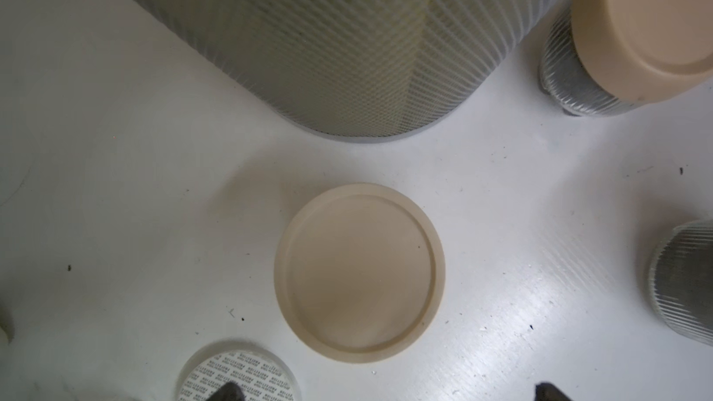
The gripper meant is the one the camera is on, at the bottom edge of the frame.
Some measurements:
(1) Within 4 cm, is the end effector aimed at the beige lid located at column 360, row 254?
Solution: Yes.
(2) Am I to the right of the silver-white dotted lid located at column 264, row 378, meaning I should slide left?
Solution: Yes.
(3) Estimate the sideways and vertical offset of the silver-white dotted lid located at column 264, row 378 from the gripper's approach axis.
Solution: Left by 9.2 cm, down by 9.7 cm.
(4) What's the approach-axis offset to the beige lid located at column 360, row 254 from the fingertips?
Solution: 5.4 cm.
